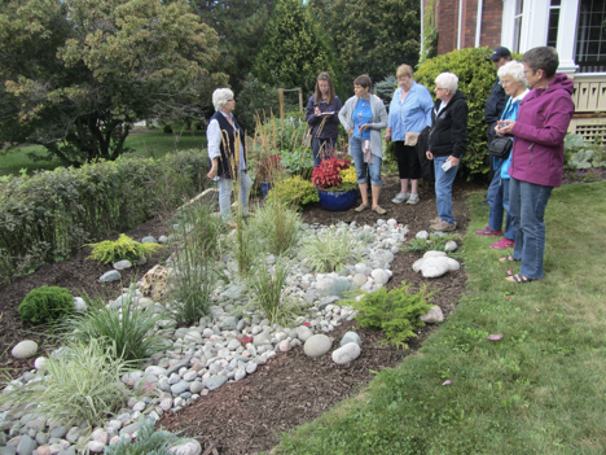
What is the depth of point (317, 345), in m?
3.04
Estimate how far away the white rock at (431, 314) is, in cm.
321.7
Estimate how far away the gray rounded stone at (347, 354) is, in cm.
289.1
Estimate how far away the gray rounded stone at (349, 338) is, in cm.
304.7
